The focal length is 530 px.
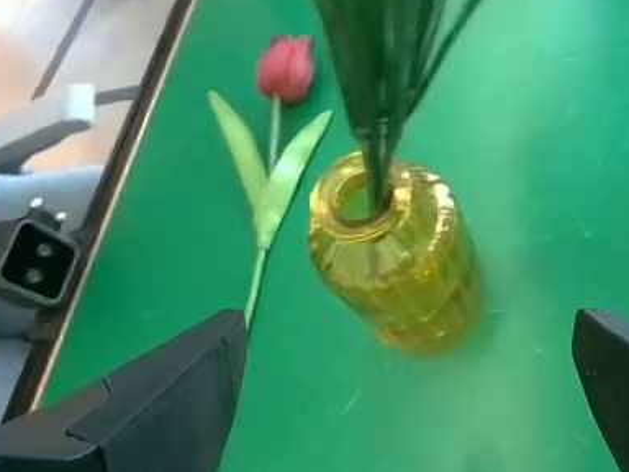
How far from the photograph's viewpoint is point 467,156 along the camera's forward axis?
0.288 m

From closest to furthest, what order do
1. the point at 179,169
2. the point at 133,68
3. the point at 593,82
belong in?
the point at 593,82 < the point at 179,169 < the point at 133,68

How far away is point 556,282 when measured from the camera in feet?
0.766

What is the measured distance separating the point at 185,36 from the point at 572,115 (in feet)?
1.088

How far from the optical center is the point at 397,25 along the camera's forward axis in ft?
0.386

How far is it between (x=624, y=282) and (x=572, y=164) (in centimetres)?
6.8

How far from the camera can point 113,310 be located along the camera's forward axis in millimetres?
345

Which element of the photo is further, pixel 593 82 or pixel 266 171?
pixel 266 171

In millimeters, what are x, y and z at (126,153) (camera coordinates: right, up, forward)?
(-141, 63, 422)

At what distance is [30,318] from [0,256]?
0.332 metres

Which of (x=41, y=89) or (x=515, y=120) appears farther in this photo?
(x=41, y=89)

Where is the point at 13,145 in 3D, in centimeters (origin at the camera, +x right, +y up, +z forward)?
(-42.2, 12.9, 80.1)

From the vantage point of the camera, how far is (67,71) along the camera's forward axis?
2.265 meters

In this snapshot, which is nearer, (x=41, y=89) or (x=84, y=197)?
(x=84, y=197)

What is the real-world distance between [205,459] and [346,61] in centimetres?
9.0

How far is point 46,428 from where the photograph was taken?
6.3cm

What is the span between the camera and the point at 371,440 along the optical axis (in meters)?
0.236

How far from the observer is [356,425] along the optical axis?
243 millimetres

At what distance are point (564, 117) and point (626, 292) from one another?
0.344 feet

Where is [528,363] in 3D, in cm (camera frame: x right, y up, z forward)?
(9.3, -5.5, 22.2)

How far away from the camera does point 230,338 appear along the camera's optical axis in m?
0.096

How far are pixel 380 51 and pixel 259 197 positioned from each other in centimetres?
21.0

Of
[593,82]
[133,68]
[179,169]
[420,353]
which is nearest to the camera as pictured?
[420,353]
